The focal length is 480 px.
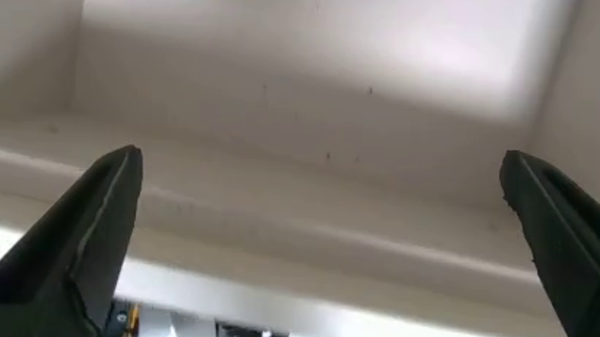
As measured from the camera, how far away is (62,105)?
0.33 meters

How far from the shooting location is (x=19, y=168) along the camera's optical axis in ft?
0.71

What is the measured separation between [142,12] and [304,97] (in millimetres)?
124

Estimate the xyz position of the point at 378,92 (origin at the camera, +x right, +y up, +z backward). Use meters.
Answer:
(0.054, 0.052, -0.333)

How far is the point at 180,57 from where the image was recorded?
329 millimetres

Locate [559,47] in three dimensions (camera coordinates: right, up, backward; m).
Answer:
(0.175, 0.082, -0.326)

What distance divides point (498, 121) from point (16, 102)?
313mm

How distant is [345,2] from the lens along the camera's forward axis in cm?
32.2

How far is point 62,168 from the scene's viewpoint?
0.21 m

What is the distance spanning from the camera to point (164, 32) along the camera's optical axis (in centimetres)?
32.6

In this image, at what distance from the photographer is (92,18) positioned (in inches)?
12.84

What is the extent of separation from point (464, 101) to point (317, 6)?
4.73 inches

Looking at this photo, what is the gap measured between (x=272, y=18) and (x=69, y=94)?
0.15m

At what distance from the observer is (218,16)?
0.32m

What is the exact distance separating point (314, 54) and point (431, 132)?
9.7 centimetres

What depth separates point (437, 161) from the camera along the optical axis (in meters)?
0.34

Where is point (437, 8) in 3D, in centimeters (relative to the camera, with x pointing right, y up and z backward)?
(9.1, 10.7, -32.3)

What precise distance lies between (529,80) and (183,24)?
0.24 meters
